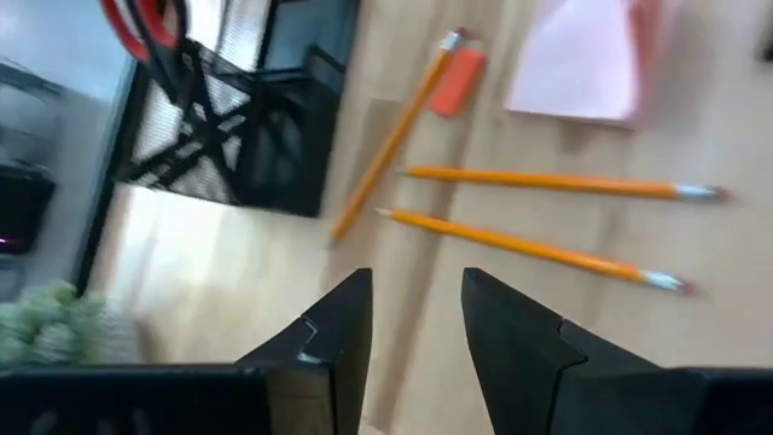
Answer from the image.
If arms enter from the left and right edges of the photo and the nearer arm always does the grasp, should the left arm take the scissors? yes
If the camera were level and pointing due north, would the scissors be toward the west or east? west
